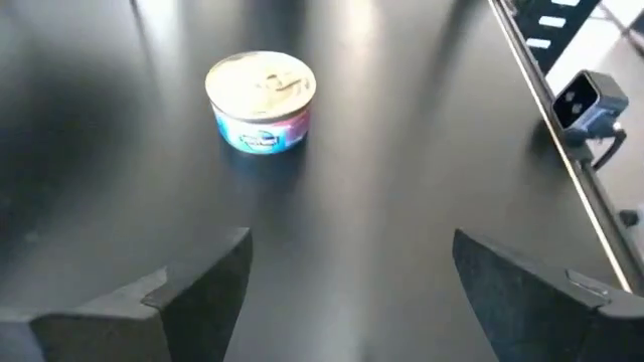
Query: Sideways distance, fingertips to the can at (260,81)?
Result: About 2.5 inches left.
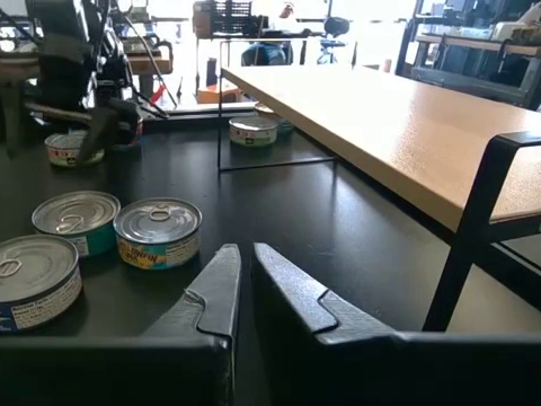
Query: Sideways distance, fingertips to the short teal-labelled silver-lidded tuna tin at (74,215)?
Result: About 5.9 inches left.
